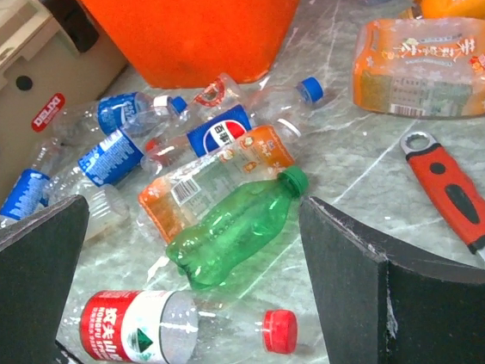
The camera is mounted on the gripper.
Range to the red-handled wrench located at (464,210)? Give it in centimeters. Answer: roughly 30.7 cm
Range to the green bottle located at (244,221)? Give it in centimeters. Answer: roughly 34.8 cm
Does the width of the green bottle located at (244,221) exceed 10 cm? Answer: no
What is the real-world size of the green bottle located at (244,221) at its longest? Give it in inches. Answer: roughly 6.2 in
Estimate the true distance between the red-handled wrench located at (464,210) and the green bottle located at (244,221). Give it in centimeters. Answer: roughly 18.5 cm
